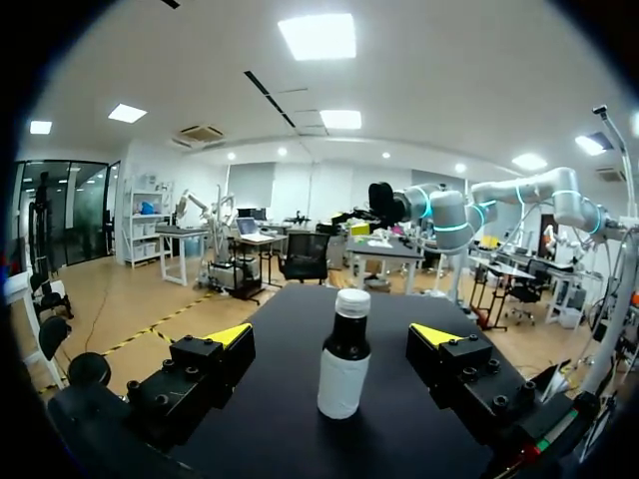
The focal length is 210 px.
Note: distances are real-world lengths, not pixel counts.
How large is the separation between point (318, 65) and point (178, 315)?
267.6 cm

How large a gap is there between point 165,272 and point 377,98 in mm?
3566

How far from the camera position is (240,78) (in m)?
1.432

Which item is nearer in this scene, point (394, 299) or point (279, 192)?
point (394, 299)

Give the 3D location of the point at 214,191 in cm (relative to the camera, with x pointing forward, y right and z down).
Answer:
(451.9, -270.7, -133.3)

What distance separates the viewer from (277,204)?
14.993ft

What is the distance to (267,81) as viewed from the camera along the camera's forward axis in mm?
1559

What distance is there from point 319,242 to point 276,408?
1.909 m

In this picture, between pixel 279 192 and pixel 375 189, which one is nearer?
pixel 375 189

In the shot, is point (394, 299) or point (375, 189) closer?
point (375, 189)

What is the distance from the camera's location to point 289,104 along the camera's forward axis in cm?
209.1

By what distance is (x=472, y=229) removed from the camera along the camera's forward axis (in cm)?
48.2

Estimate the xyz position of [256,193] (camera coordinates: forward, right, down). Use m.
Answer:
(4.620, -1.611, -1.224)

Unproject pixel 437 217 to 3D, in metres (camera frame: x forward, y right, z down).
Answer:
(0.479, 0.283, -0.073)

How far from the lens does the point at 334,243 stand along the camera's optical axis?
363.9cm

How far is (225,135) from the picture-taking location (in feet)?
9.607

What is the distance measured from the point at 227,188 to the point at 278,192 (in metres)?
1.425

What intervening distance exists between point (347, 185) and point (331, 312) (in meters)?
3.879

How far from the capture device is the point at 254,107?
209.5 centimetres

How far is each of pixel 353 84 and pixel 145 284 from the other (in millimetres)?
3546

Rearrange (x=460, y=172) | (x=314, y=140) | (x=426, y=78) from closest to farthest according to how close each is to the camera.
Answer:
(x=426, y=78) → (x=314, y=140) → (x=460, y=172)

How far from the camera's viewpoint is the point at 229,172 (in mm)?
4666

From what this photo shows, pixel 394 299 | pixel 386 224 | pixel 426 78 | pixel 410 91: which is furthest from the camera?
pixel 410 91
